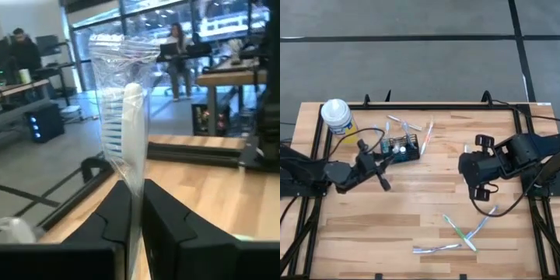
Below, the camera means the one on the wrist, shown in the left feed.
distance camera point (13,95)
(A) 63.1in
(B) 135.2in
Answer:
B
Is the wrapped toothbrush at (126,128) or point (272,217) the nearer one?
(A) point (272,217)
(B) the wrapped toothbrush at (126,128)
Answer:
B
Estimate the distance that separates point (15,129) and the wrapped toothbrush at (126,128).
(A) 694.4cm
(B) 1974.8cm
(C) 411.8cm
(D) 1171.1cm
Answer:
C
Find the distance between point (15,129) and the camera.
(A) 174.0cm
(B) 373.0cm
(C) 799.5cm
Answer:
B
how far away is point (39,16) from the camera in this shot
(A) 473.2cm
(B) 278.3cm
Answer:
A
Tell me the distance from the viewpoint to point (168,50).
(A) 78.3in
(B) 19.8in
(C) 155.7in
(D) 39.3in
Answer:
C
